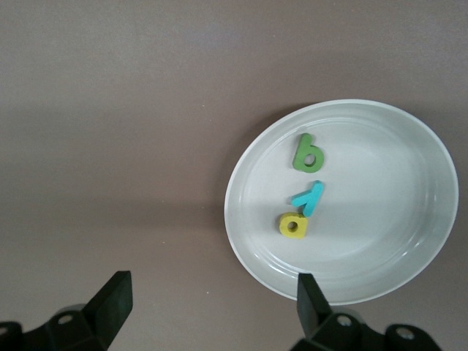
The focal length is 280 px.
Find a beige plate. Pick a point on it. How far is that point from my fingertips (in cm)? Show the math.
Where the fingertips would meet: pixel (217, 279), depth ≈ 16.4 cm
Beige plate: pixel (409, 263), depth ≈ 26.3 cm
Forward = object depth − fingertip depth = 26.3 − 16.4 = 9.9 cm
Right of the fingertips ≈ 17.4 cm
Down from the fingertips ≈ 2.2 cm
Total distance = √(forward² + right² + down²) = √(9.9² + 17.4² + 2.2²) = 20.1 cm
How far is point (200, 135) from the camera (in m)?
0.259
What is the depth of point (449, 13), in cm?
21.3
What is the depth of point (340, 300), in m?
0.280
